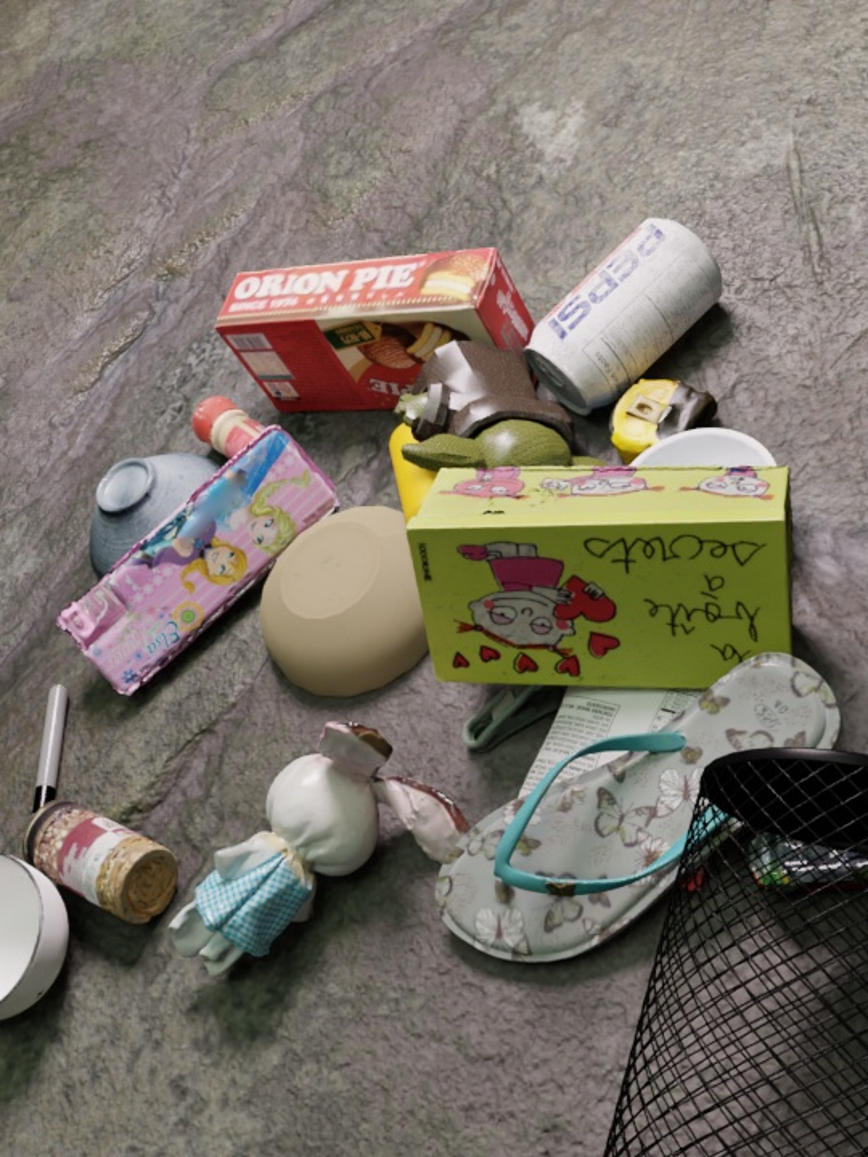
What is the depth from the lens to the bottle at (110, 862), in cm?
103.1
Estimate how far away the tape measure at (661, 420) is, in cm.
102.4
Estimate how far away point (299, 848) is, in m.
0.90
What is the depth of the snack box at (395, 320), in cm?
114.4
